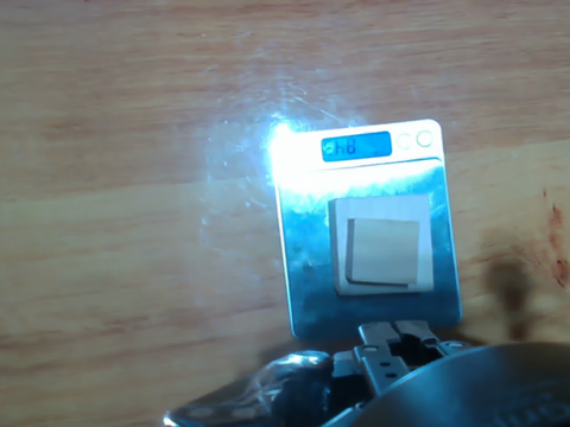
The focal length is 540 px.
Tell me the distance from the camera to point (x=94, y=341).
34.2 cm
What's the depth of point (x=223, y=291) in this frame?
34.1 cm
Is it point (x=390, y=284) or point (x=255, y=85) that's closer to the camera?
Point (x=390, y=284)
What is the depth value of point (x=323, y=215)?
32.6 cm
From where this photo was taken, how far away is point (x=42, y=278)?
34.4 cm
How far from the camera would you say point (x=282, y=178) is?
33.0 cm
